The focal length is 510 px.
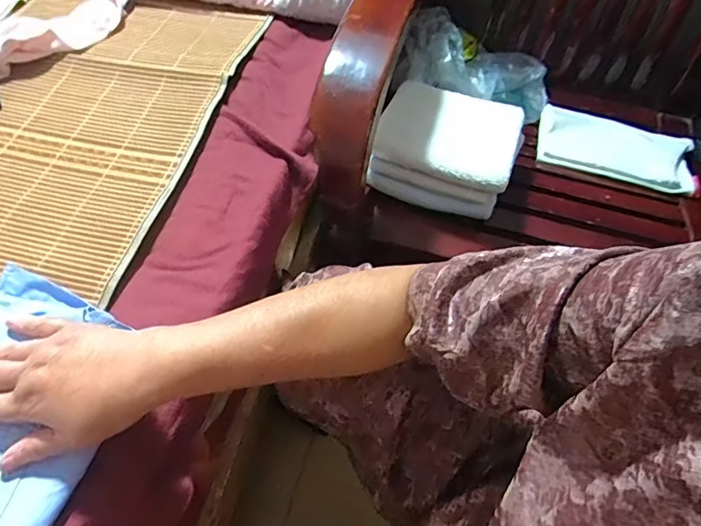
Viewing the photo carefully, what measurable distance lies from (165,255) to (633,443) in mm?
443

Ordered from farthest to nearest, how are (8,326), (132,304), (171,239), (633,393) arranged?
(171,239)
(132,304)
(8,326)
(633,393)

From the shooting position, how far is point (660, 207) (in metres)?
0.780

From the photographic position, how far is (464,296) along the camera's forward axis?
0.361m

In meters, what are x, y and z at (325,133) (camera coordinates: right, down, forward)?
(-0.027, -0.137, 0.540)

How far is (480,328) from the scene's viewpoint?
1.122 feet

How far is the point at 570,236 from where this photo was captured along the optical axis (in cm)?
72.1

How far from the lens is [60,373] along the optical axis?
1.232 ft

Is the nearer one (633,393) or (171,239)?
(633,393)

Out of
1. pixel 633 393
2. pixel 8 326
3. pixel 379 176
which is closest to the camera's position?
pixel 633 393

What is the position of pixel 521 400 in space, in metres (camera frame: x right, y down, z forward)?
(0.108, 0.087, 0.320)

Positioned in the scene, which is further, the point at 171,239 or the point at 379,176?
the point at 379,176

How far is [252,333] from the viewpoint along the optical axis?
386mm

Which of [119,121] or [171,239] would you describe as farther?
[119,121]

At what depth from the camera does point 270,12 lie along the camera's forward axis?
0.747 m

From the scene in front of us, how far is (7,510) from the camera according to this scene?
0.368 meters

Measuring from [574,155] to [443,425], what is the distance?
629 millimetres

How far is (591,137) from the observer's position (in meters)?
0.911

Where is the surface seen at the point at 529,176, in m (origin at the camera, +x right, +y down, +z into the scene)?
(0.280, -0.137, 0.799)

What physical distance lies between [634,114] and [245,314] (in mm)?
915

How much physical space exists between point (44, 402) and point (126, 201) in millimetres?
254

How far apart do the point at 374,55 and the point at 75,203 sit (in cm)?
37.0

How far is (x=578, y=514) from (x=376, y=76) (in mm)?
446
